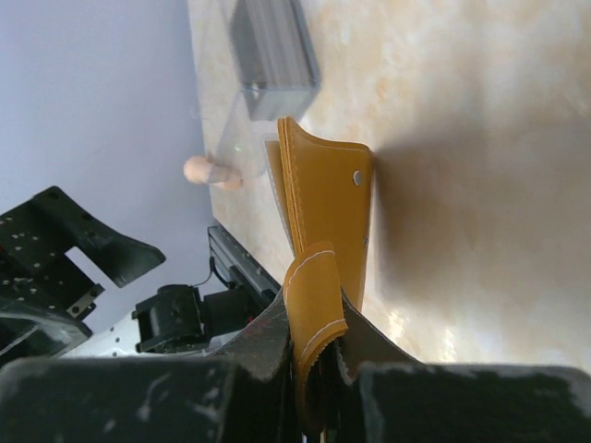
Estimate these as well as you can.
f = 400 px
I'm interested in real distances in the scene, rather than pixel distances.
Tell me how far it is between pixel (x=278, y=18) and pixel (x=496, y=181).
220 millimeters

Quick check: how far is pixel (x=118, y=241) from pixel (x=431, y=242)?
236 millimeters

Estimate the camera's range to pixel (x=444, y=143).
191 millimeters

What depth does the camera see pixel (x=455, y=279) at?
198 millimeters

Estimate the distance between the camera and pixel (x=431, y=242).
211 millimeters

